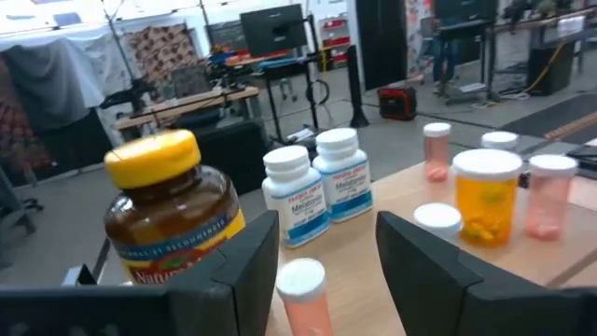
1. If the arm on the image's right takes whichever of the two is further right, which does it take, the small white bottle @ (340, 162) or the amber jar @ (174, 214)?
The small white bottle.
2. With one ping from a sonar on the camera, would it pick up the echo off the amber jar @ (174, 214) after the one off the small white bottle @ (340, 162)?
No.
3. If a caption for this image read 'the small white bottle @ (340, 162) is on the left, the amber jar @ (174, 214) is on the right', would the caption contain an error?
Yes.
